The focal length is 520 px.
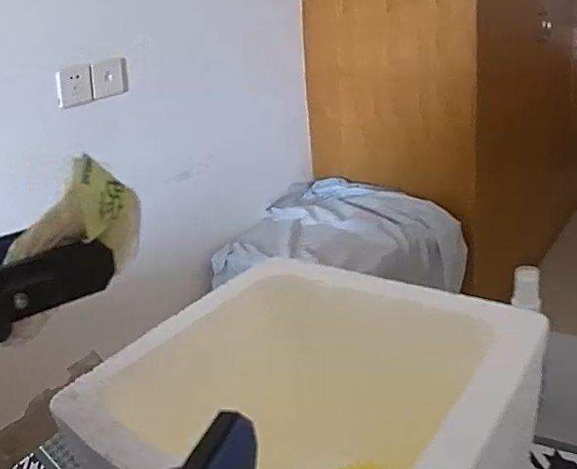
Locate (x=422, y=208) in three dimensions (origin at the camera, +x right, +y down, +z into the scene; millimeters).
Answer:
(378, -76, 1414)

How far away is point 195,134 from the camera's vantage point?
1.358 metres

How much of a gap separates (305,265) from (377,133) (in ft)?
4.202

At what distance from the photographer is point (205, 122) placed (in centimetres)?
137.3

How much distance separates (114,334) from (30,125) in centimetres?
55.4

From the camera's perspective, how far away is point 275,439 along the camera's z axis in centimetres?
32.0

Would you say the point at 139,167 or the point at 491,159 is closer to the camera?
the point at 139,167

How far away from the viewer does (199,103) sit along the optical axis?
1345 mm

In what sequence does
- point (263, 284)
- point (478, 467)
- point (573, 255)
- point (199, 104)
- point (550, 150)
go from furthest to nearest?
point (573, 255), point (550, 150), point (199, 104), point (263, 284), point (478, 467)

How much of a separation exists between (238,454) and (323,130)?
1607 millimetres

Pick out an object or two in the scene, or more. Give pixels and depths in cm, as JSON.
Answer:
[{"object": "foam box", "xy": [474, 446], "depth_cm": 15.4}, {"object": "tissue pack", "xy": [94, 204], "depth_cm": 15.9}, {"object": "small bottle", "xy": [526, 288], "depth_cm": 33.1}]

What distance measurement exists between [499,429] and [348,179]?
1.520 metres

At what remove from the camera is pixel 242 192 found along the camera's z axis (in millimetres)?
1518

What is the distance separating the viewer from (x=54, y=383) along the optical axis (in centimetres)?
112.9

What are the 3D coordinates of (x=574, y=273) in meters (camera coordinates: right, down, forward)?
(1.255, 0.162, 2.012)

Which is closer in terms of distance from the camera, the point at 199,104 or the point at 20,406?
the point at 20,406

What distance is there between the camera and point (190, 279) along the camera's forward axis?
4.677ft

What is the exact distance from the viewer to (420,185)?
148.8 cm
